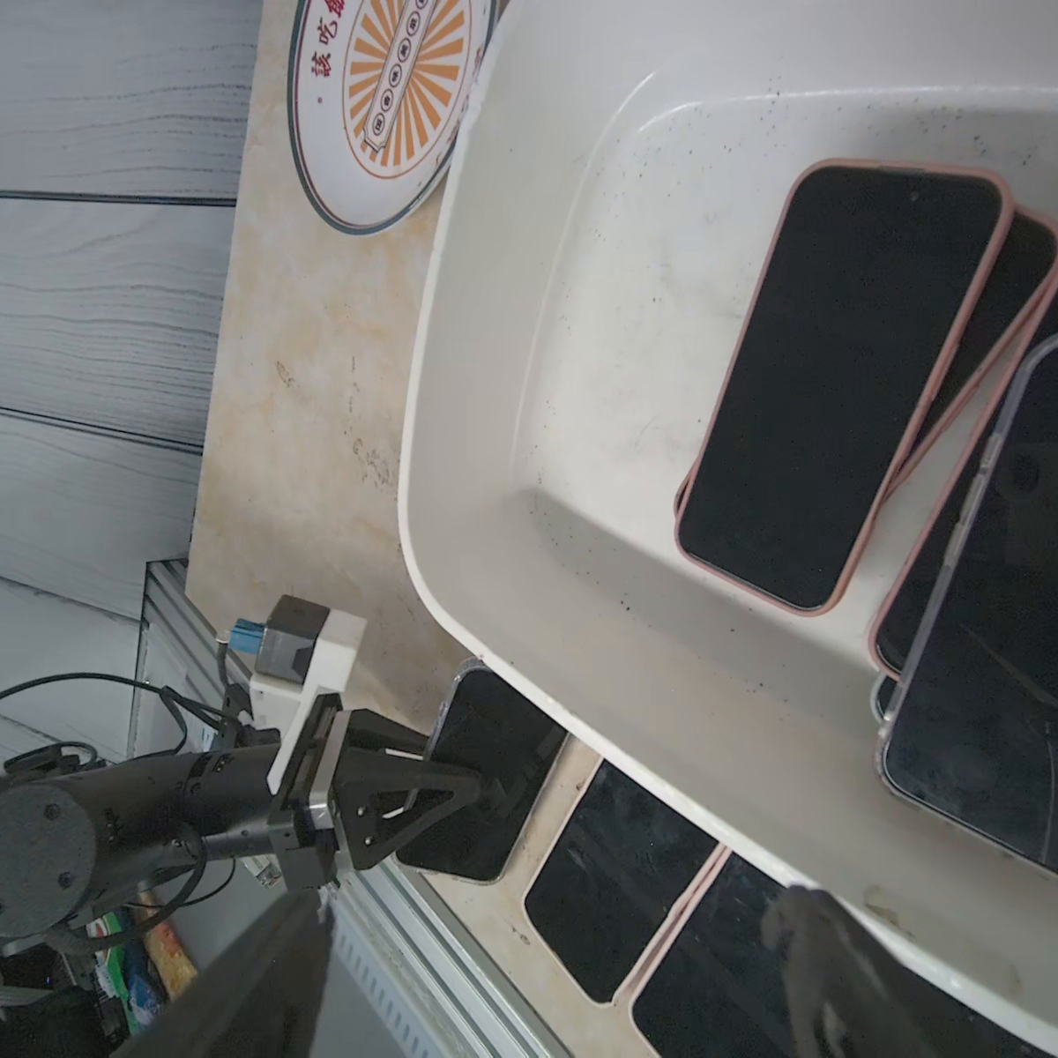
Query: Would you mind estimating how wide the phone at (884, 251) is? Roughly is fine.
Result: Roughly 7 centimeters.
